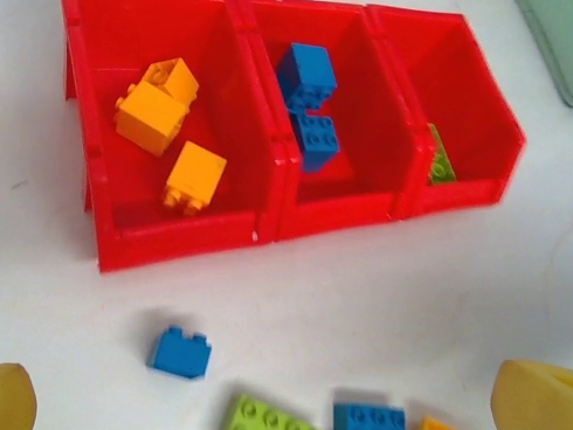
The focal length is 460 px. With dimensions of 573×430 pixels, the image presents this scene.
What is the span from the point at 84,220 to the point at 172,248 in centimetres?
6.9

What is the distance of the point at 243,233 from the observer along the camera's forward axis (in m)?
0.310

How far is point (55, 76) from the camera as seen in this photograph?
1.092ft

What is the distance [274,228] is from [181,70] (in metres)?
0.142

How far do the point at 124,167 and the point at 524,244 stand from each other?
398 millimetres

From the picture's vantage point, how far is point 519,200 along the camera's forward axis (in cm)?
50.8

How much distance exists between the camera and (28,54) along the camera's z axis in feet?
1.086

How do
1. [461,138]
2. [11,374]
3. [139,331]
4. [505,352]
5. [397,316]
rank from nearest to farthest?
[11,374]
[139,331]
[397,316]
[505,352]
[461,138]

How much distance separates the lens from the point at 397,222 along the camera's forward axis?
42.1cm

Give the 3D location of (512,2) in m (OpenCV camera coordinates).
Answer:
(0.321, -0.302, 0.672)

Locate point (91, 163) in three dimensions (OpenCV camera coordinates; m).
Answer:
(-0.105, -0.028, 0.241)

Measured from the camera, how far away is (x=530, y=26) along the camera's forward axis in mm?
657

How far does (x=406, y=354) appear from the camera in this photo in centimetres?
37.4

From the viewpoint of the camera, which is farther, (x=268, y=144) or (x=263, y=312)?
(x=263, y=312)

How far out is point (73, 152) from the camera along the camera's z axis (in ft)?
1.042

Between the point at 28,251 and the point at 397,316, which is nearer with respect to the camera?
the point at 28,251

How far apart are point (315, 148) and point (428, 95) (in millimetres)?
192

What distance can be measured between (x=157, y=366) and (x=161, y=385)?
2.8 centimetres

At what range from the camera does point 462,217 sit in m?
0.460

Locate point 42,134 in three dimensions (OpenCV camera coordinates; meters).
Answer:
(-0.173, -0.057, 0.313)

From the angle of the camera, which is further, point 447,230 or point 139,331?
point 447,230

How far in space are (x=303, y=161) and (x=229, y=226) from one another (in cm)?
10.0

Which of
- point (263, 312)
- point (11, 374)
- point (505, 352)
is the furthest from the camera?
point (505, 352)
